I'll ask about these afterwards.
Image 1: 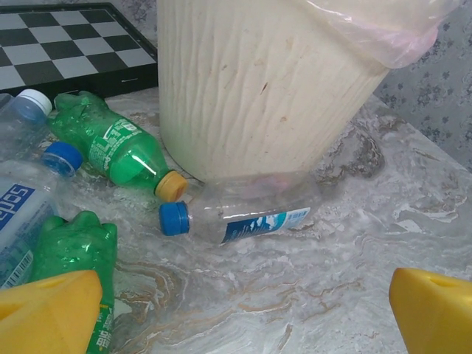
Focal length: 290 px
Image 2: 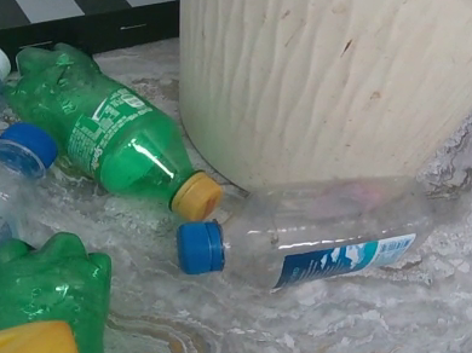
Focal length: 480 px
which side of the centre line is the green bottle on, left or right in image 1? left
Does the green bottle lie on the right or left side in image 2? left
